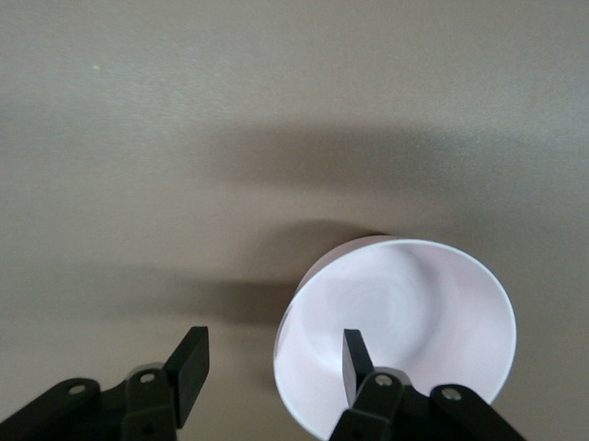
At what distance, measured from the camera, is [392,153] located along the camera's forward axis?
0.625 ft

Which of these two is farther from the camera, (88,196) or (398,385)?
(88,196)

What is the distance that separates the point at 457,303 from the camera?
0.662 ft

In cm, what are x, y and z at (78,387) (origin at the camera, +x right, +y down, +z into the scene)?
(-6.6, 5.0, 10.7)

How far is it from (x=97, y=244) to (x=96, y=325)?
49 mm

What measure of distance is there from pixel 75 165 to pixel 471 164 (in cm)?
21.0

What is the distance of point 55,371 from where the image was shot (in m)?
0.210

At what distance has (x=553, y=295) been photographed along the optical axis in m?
0.218

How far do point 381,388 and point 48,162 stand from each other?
0.188m

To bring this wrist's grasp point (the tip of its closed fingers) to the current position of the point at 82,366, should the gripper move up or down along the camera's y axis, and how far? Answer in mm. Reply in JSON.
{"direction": "down", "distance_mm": 22}

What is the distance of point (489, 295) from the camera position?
18.2 cm

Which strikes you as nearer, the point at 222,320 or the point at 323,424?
the point at 323,424

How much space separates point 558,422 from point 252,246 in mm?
240

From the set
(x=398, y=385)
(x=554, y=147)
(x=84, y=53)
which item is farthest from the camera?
(x=554, y=147)

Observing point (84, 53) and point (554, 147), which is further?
point (554, 147)

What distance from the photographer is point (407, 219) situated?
200 millimetres

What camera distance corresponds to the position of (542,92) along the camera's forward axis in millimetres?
188

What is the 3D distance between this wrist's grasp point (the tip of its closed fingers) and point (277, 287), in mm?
49

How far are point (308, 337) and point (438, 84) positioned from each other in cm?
15.7

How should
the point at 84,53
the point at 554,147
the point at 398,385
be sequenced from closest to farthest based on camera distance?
the point at 398,385
the point at 84,53
the point at 554,147

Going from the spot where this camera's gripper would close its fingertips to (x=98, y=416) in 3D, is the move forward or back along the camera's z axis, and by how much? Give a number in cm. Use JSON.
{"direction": "back", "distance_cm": 6.0}

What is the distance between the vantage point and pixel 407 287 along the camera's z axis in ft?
0.681

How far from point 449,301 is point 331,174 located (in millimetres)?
101

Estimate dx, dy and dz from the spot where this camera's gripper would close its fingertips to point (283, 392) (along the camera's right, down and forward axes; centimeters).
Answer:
(0.4, 1.8, 0.5)

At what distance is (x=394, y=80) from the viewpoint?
0.596 feet

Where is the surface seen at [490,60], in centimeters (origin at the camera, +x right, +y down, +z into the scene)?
(10.0, -8.5, 18.2)

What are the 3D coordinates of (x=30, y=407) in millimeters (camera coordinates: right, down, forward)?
(-76, 53, 102)
